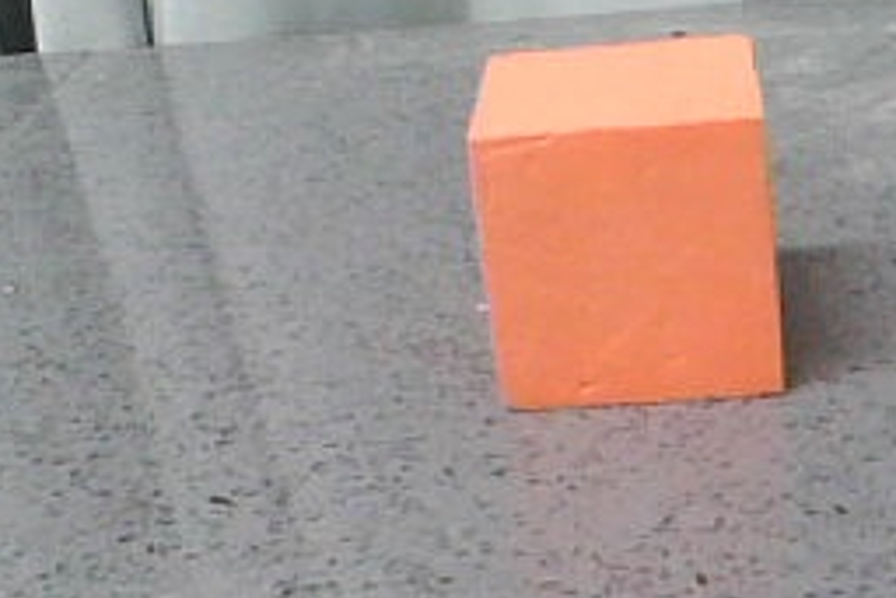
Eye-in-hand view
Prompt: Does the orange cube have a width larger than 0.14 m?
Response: No.

